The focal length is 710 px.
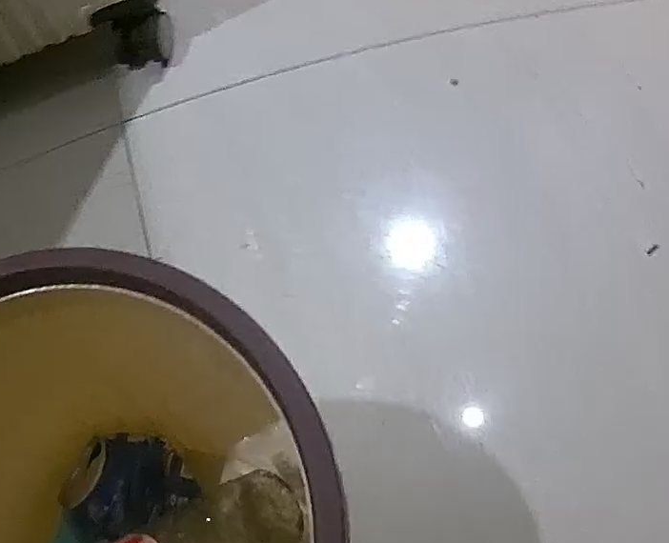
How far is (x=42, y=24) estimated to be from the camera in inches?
24.49

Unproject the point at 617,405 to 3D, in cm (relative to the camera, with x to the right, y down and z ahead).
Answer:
(22.0, 9.4, 51.1)

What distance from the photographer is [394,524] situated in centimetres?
48.0

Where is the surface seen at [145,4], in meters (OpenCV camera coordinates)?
(-0.176, -0.269, 0.650)

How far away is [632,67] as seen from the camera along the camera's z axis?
665mm

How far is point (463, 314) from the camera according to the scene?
0.55m

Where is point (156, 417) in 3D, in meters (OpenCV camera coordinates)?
(-0.112, 0.091, 0.432)

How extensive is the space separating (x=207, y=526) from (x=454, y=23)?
21.23 inches

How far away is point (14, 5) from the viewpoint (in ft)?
1.93

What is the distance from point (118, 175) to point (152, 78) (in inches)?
4.87

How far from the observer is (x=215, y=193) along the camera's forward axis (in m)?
0.62

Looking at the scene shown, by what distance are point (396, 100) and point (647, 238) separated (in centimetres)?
25.7

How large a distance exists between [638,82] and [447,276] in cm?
30.8

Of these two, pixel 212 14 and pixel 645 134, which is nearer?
pixel 645 134

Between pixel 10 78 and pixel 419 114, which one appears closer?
pixel 419 114

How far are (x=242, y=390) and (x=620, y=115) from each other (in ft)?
1.67

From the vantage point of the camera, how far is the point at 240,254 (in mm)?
590

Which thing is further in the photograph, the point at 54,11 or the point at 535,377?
the point at 54,11

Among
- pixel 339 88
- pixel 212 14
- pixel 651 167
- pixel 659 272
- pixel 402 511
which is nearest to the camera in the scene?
pixel 402 511

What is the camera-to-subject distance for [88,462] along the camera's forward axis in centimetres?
42.5

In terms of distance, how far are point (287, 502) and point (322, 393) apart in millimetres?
97

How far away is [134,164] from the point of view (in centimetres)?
64.4

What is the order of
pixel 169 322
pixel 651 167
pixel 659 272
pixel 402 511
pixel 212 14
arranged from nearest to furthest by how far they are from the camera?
1. pixel 169 322
2. pixel 402 511
3. pixel 659 272
4. pixel 651 167
5. pixel 212 14
